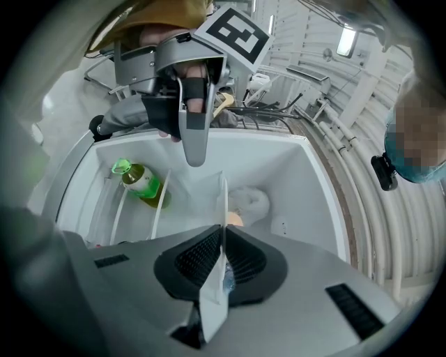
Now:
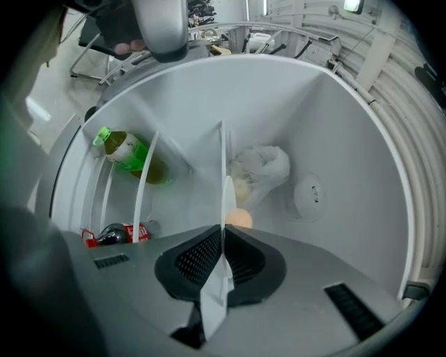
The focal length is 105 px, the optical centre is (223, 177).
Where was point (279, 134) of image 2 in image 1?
[262, 181]
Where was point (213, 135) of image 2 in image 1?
[213, 178]
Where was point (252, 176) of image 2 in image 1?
[241, 210]
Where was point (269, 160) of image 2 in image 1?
[254, 200]
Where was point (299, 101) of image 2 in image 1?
[279, 162]
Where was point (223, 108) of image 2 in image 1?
[224, 164]
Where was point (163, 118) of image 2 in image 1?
[178, 163]
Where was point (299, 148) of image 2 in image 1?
[276, 193]
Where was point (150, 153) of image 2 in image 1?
[164, 188]
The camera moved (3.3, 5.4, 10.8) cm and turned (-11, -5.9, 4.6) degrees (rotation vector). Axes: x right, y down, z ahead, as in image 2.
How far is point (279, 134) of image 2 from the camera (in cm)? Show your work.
Same point in image 1: (262, 181)
Lens distortion: too large to triangulate
Depth by eye ≈ 30.7 cm
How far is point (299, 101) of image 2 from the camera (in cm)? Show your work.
Same point in image 1: (279, 162)
Lens distortion: too large to triangulate
Depth by eye ≈ 18.9 cm
